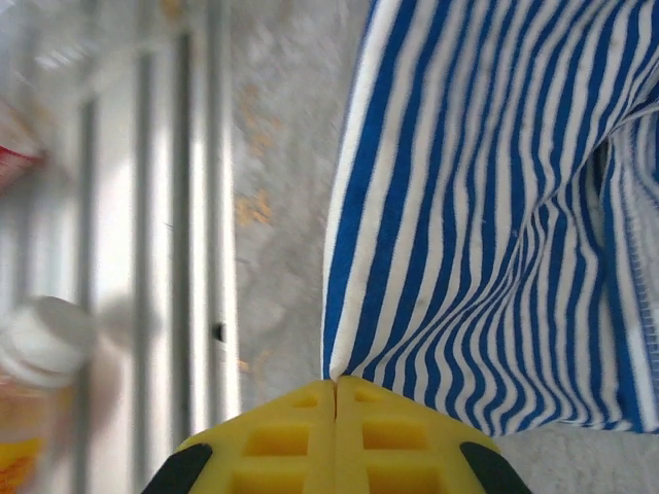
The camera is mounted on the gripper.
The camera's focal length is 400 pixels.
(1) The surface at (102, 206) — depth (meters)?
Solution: I'd estimate 0.197 m.
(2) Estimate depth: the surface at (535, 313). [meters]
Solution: Roughly 0.173 m from the viewpoint.
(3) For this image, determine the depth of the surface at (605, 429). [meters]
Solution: 0.175 m from the camera.
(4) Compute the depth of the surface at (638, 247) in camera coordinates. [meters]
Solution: Roughly 0.167 m.
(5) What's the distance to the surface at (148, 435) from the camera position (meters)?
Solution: Looks like 0.183 m.
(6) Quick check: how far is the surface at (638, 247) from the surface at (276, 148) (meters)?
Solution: Around 0.166 m.
